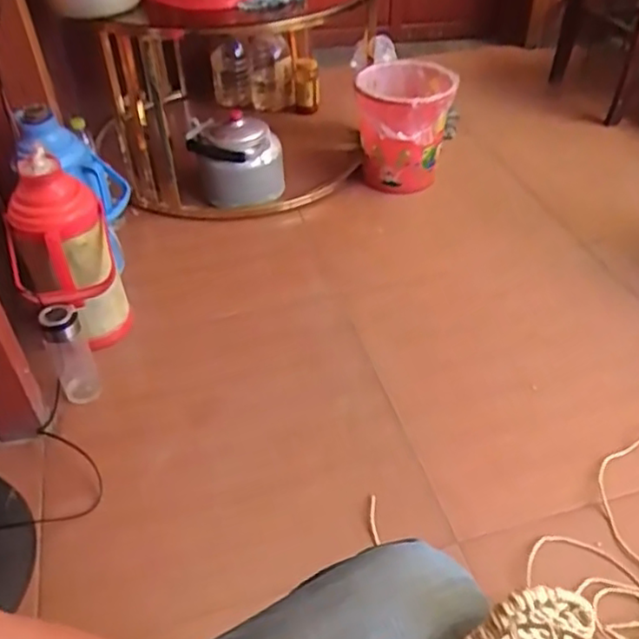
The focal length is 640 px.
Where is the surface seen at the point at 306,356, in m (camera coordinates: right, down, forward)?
(-0.026, 0.072, 1.257)

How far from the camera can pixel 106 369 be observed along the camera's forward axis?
1.224m

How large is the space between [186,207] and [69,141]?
0.372 m

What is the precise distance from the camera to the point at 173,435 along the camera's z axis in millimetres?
1076

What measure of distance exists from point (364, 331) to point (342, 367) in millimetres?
87

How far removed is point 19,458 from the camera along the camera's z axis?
1.052 metres

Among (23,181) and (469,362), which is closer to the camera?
(23,181)

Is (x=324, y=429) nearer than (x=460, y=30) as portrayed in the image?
Yes

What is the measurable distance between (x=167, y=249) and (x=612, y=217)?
3.483 feet

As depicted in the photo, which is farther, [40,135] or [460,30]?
[460,30]

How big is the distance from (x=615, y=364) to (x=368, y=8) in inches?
44.92

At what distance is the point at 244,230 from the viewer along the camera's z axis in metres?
1.534

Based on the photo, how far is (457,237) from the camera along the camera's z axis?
4.623ft

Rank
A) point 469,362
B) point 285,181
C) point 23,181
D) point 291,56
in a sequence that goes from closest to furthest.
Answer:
1. point 23,181
2. point 469,362
3. point 285,181
4. point 291,56

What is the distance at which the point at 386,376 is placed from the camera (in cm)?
119.9

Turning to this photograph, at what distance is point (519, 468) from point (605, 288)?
53.1cm

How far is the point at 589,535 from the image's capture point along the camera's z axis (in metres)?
0.948

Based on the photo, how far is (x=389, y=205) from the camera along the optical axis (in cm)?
151.2

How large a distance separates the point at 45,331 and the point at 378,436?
582mm

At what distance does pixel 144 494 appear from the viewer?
1015 millimetres

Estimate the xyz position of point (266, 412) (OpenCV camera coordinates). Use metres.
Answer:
(-0.096, 0.168, 1.154)

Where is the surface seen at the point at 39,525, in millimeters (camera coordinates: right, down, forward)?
(-418, 308, 956)

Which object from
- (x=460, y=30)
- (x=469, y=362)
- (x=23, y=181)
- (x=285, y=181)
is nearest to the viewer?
(x=23, y=181)
